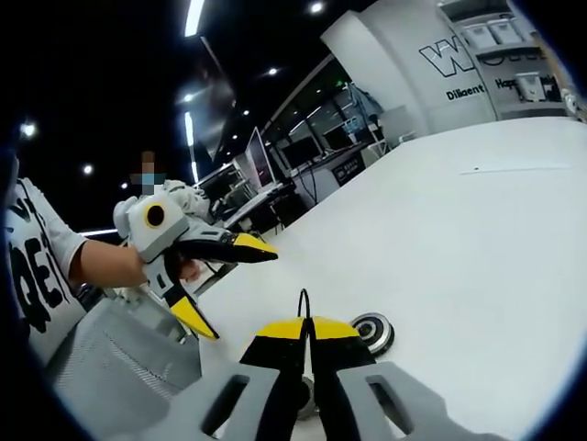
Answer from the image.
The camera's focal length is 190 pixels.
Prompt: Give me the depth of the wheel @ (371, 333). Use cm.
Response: The wheel @ (371, 333) sits about 13.3 cm away.

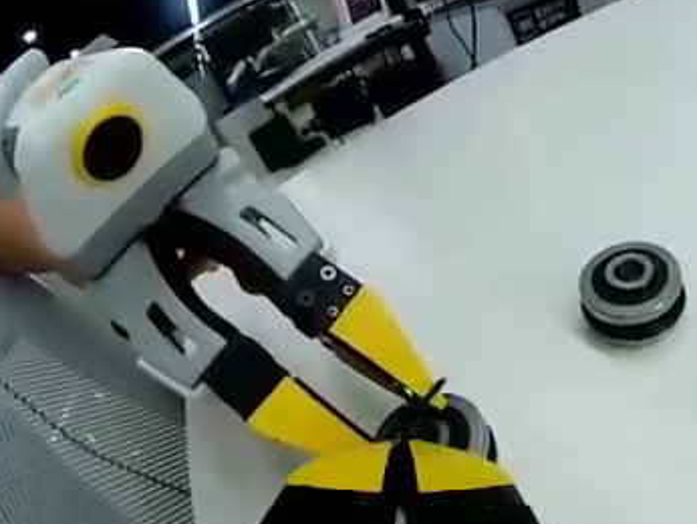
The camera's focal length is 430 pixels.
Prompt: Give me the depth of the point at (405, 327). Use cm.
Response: The point at (405, 327) sits about 21.0 cm away.

